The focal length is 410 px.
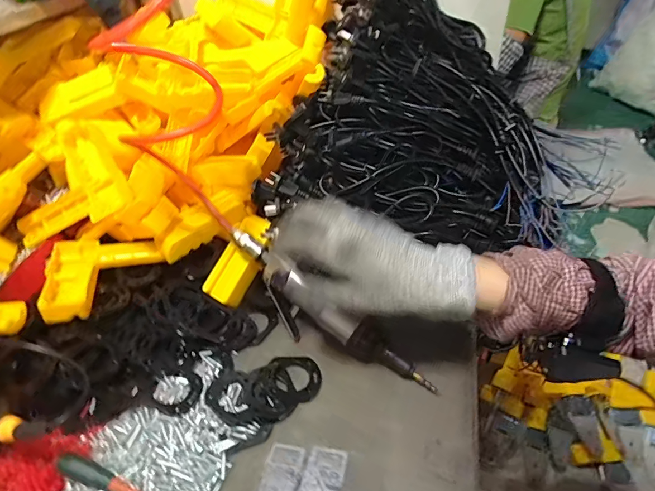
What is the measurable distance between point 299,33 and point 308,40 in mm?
43

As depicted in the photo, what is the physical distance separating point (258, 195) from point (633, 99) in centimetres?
230.7

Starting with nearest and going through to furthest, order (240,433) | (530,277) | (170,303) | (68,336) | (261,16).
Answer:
(530,277)
(240,433)
(68,336)
(170,303)
(261,16)

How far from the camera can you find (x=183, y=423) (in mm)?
378

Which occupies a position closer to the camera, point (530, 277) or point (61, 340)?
point (530, 277)

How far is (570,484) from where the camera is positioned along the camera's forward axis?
0.986 meters

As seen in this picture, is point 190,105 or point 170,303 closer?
point 170,303

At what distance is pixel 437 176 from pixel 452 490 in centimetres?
34.6

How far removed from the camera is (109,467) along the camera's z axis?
346 mm

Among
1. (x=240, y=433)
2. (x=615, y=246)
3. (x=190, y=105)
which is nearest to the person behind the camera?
(x=240, y=433)

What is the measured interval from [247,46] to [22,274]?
409 millimetres

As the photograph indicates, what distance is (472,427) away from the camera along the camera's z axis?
372 mm

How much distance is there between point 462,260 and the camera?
34.0 centimetres

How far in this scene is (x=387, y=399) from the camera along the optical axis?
39.6cm

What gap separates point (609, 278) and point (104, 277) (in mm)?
534

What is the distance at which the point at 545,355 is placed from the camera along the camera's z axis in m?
0.376

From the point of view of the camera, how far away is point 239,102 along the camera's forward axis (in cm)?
52.7

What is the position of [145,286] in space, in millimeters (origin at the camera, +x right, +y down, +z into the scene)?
(-217, 49, 486)

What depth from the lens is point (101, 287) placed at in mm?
476

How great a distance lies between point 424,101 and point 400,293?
32.0 cm

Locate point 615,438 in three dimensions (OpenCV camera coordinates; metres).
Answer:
(0.719, 0.481, 1.017)

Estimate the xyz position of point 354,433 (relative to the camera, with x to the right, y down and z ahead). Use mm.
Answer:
(25, 174, 377)
